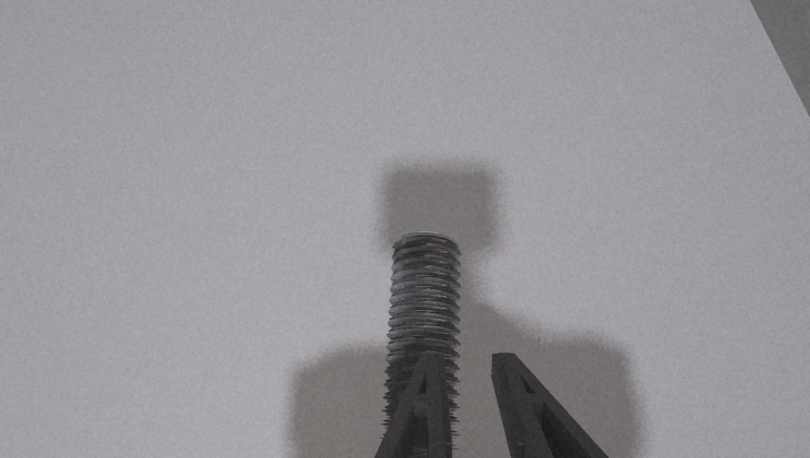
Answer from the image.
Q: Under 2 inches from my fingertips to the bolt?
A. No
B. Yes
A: B
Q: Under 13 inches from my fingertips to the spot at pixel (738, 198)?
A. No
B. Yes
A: B
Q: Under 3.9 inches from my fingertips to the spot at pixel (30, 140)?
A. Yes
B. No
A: B
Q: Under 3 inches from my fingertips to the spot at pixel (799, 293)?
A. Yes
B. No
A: B
